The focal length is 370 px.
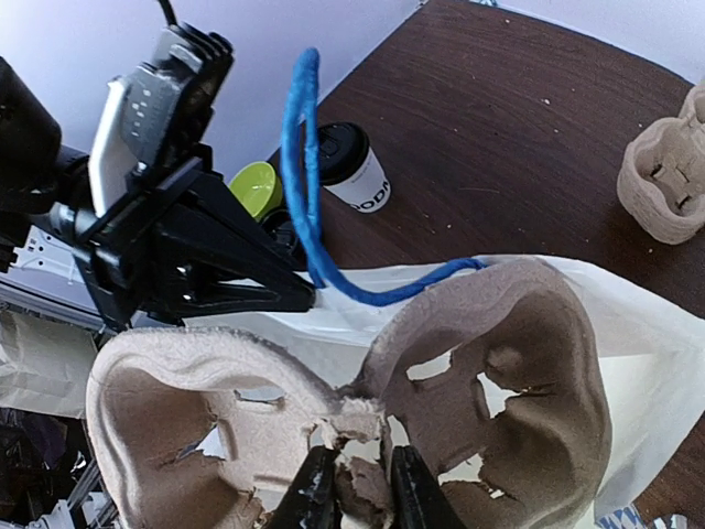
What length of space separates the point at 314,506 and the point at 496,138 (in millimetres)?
502

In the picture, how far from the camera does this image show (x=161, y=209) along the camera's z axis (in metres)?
0.153

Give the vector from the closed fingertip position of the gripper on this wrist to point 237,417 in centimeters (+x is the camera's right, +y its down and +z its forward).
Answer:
(-4.6, 0.2, 3.2)

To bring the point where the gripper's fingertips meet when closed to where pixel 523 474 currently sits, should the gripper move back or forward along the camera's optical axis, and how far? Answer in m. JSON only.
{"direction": "forward", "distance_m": 0.020}

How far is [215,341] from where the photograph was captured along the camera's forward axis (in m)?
0.087

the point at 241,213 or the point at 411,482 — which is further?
the point at 241,213

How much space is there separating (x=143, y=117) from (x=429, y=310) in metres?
0.118

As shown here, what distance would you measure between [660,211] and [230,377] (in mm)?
360

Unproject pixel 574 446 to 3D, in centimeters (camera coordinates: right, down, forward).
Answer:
(7.6, 6.5, 10.5)

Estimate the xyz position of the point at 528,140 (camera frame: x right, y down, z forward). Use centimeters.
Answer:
(22.7, -16.2, 44.7)

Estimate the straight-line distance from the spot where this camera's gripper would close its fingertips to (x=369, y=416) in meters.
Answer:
0.022

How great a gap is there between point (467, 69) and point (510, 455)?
0.575 meters

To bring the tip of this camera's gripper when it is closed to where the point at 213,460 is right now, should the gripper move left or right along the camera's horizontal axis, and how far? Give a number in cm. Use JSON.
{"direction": "left", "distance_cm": 6.1}

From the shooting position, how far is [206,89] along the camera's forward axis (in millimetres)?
122

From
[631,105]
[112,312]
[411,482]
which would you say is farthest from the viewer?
[631,105]

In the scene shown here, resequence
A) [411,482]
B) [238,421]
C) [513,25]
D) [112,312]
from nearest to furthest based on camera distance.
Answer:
[411,482]
[238,421]
[112,312]
[513,25]

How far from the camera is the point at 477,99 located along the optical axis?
0.504 metres

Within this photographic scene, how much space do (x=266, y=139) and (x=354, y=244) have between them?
1.112ft

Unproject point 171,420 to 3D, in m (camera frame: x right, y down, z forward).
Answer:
(-0.071, 0.061, 0.122)

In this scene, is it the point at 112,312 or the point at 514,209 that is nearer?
the point at 112,312

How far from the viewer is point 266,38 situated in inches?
22.57

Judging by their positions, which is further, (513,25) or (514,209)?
(513,25)

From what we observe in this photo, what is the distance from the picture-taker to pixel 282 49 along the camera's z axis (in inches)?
23.81

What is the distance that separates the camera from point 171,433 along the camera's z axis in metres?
0.122

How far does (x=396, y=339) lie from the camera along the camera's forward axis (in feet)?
0.292

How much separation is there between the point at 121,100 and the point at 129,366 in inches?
3.73

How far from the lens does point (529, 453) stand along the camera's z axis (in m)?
0.116
